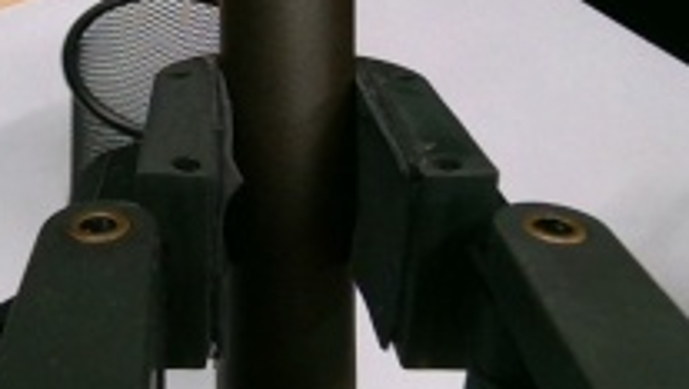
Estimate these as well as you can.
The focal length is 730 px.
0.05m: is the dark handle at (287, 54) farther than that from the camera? yes
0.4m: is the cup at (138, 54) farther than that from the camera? no
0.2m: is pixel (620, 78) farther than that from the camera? yes
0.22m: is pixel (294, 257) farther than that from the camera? no
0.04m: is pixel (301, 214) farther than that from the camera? yes
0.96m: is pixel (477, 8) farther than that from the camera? no
